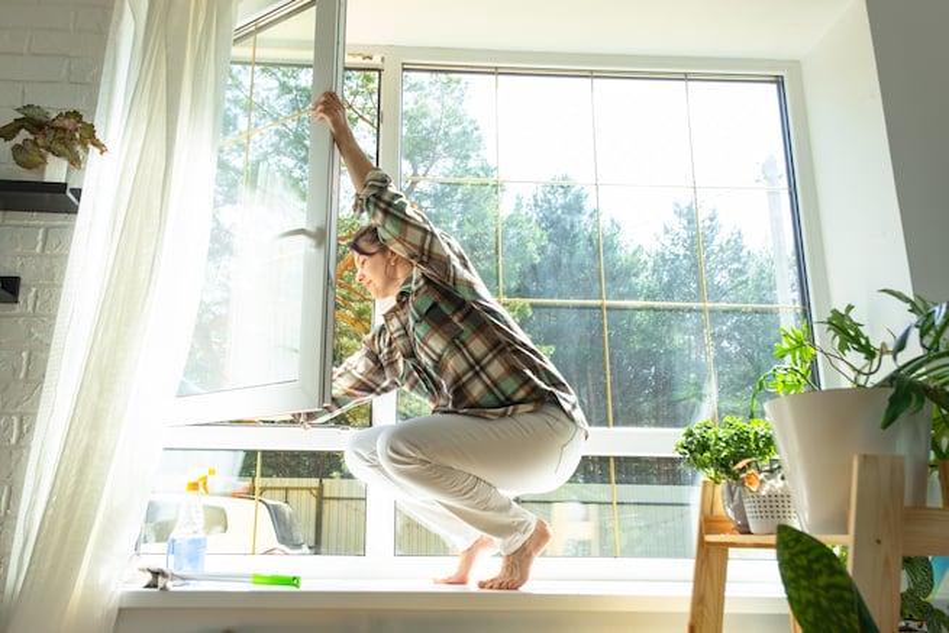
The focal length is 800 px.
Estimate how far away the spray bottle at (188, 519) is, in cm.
194.9
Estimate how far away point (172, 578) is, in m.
1.815
